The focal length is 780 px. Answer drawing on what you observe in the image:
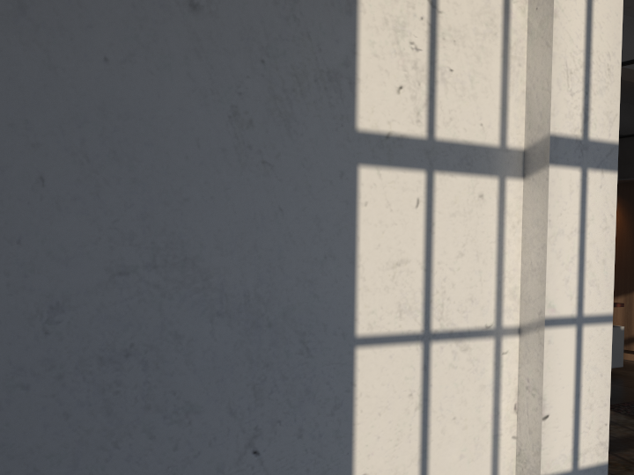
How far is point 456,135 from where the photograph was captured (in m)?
2.89

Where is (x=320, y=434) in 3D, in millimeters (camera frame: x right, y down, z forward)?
(10, 663, 2595)

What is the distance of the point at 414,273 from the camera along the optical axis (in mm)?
2793

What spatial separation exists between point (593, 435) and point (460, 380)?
0.68 metres

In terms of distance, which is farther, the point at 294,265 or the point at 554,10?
the point at 554,10

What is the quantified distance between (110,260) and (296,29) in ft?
3.11

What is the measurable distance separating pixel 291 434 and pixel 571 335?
4.03ft

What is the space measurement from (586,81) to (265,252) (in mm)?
1499

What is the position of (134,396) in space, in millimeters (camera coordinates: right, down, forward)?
(-529, 462, 2277)

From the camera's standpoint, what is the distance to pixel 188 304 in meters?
2.36

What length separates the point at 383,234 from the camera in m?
2.72

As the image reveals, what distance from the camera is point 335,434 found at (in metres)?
2.63

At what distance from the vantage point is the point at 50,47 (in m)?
2.17

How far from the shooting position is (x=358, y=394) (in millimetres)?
2673

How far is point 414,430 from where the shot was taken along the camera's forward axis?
2.79 metres

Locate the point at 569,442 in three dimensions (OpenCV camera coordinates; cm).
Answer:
(101, 82, 302)

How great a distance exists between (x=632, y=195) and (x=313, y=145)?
1019cm

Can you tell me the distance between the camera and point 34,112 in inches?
84.7

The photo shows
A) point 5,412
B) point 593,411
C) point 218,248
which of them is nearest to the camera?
point 5,412

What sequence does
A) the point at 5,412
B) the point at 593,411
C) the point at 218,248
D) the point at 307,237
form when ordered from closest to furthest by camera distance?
1. the point at 5,412
2. the point at 218,248
3. the point at 307,237
4. the point at 593,411

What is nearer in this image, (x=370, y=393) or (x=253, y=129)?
(x=253, y=129)

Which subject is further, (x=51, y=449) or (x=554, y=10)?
(x=554, y=10)

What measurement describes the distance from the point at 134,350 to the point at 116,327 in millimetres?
85
